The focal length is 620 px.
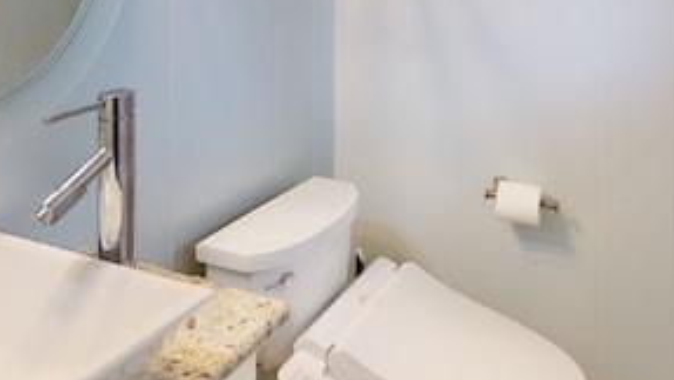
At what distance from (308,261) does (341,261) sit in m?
0.19

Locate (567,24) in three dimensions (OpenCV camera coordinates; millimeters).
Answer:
(644, -462, 1648)

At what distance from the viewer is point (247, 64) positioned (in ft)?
5.07

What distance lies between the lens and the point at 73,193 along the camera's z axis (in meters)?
0.86

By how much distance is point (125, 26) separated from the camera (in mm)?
1182

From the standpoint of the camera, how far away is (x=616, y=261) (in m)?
1.73

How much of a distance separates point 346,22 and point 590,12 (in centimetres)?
74

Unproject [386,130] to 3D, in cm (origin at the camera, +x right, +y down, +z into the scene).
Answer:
(16, -19, 195)

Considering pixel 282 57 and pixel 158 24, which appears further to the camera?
pixel 282 57

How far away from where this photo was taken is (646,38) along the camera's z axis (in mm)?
1567

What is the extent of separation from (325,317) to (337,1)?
103 cm

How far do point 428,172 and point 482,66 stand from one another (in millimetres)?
364

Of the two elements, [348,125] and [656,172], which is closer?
[656,172]

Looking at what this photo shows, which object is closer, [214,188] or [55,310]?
[55,310]

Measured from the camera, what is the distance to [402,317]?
143cm

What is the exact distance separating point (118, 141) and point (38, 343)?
301 mm

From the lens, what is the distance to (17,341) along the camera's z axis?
2.79ft

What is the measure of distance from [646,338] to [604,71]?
76cm

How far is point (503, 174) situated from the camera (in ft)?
5.95

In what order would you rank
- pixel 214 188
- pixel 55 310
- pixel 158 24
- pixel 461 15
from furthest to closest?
pixel 461 15
pixel 214 188
pixel 158 24
pixel 55 310

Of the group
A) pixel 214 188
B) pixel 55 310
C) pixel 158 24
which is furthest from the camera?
pixel 214 188

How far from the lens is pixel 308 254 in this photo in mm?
1380

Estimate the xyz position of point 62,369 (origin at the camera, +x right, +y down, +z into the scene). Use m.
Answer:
(-0.32, 0.20, 0.79)
